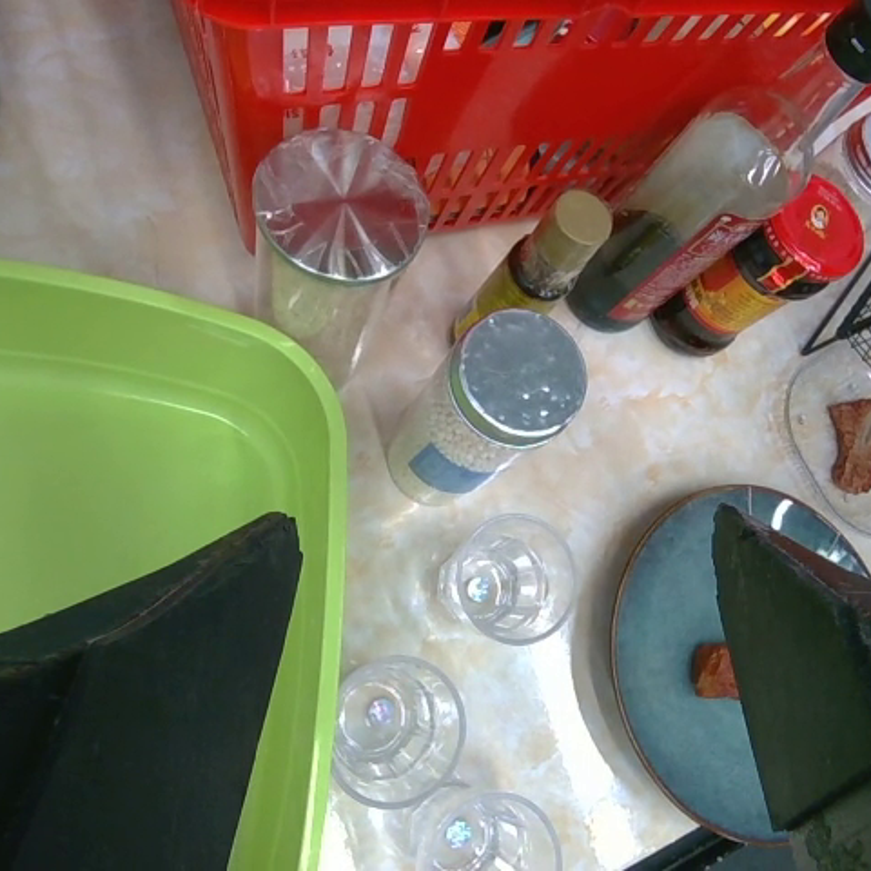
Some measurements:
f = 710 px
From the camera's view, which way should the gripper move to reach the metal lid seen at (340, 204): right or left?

left

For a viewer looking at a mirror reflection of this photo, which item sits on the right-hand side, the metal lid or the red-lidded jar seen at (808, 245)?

the metal lid

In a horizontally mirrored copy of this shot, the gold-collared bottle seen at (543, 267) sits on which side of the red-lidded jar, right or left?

right

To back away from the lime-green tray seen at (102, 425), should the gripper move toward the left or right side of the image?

right

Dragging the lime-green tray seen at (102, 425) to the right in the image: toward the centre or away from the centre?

toward the centre

